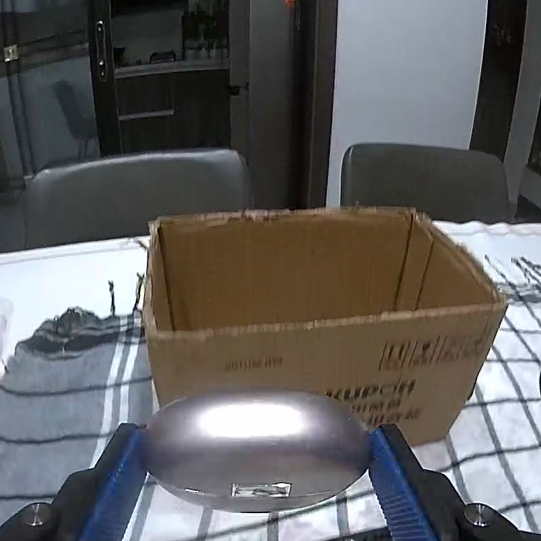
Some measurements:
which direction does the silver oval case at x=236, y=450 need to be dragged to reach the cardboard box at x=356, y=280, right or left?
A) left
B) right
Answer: B
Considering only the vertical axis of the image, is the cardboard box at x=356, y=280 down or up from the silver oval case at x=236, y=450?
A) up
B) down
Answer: A
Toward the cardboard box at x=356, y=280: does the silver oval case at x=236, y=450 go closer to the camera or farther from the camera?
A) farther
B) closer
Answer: A
